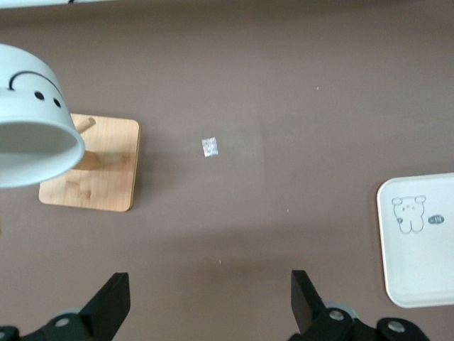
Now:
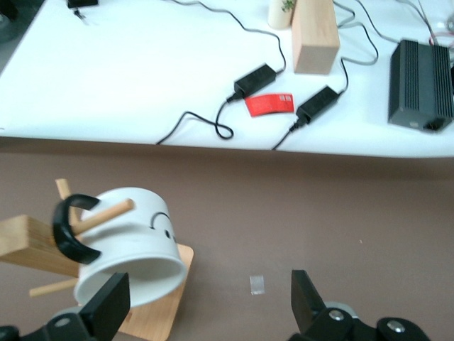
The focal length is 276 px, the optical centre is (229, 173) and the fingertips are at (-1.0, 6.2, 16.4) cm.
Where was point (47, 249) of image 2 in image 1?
out of view
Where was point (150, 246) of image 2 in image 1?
[9, 110]
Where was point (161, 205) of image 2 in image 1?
[31, 64]
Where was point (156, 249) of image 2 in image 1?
[18, 112]
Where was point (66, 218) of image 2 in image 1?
out of view
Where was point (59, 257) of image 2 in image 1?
out of view
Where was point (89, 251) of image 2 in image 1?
out of view
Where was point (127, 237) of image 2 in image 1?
out of view
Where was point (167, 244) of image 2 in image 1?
[38, 106]
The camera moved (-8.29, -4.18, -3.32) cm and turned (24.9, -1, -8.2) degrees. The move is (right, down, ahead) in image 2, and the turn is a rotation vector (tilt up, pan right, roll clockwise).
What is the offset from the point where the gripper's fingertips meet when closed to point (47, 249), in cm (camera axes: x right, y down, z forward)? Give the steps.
In image 1: out of view, so can't triangulate
Depth ≈ 20.8 cm
Right of the camera ≈ -13.9 cm
Down from the camera ≈ 5.8 cm
From the fingertips = (right, down, depth) − fingertips = (-13.9, 5.8, 20.8) − (-1.0, 6.2, 16.4) = (-12.9, -0.4, 4.4) cm
Is that point where the fingertips would close? no
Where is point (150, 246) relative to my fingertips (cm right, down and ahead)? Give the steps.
In image 1: (9, 110)
Lens distortion: small
Without the rotation = (9, 110) rotated by (-24.9, 1, 8.2) degrees = (25, 202)
Disparity in x = 25 − 150 = -125 px
Pixels from centre = 25 − 229 = -204 px
Depth = (focal length × move right − pixels from centre × move ahead) / disparity = (276 × (-8.29) − (-204) × (-3.32)) / (-125) = (-2288.04 − 677.28) / (-125) = -2965.32 / (-125) = 23.7 cm
Right of the camera = (x − centre x) × depth / focal length = (150 − 229) × 23.7 / 276 = -6.8 cm
Down from the camera = (y − centre y) × depth / focal length = (246 − 173) × 23.7 / 276 = 6.3 cm
From the fingertips = (right, down, depth) − fingertips = (-6.8, 6.3, 23.7) − (-1.0, 6.2, 16.4) = (-5.8, 0.1, 7.3) cm
Is that point where the fingertips would close? no
